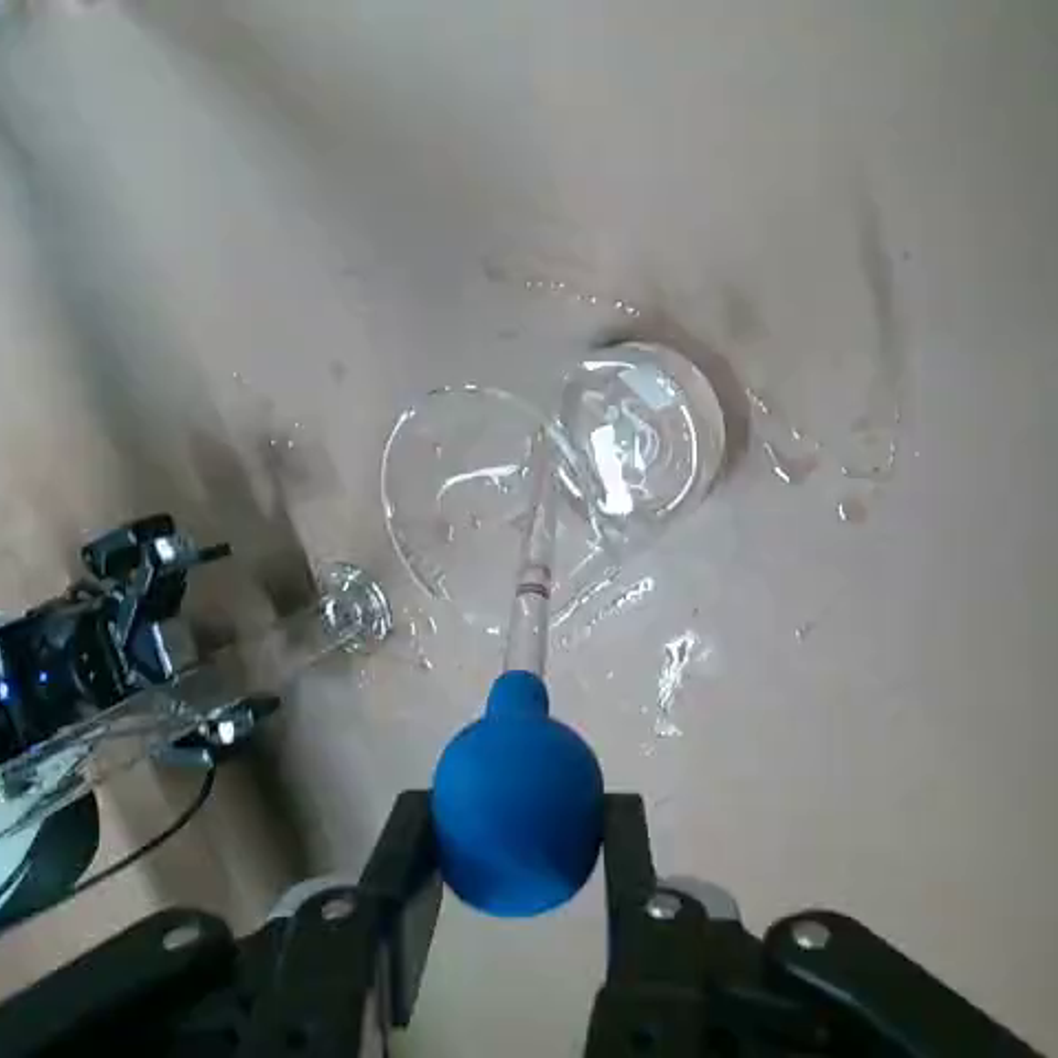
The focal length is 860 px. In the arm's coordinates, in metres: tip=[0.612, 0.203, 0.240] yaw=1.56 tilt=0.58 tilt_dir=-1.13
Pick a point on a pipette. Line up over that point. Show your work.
Pipette: pixel (514, 794)
Where the gripper would land: (524, 831)
Gap right in the image ~ 0.007 m
Gap up in the image ~ 0.019 m
Image right, in the arm's axes = (cos(yaw), sin(yaw)) = (cos(1.56), sin(1.56)) = (0.011, 1.000)
Image up, in the arm's axes = (-sin(yaw), cos(yaw)) = (-1.000, 0.011)
Move = gap right * image right + gap up * image up = 0.007 * (0.011, 1.000) + 0.019 * (-1.000, 0.011) = (-0.019, 0.007) m
New position = tip + move = (0.612, 0.203) + (-0.019, 0.007) = (0.593, 0.210) m
Length of the move = sqrt((-0.019)**2 + 0.007**2) = 0.02025 m
Lined up already (within 0.02 m)? 0.02025 >= 0.02, so no
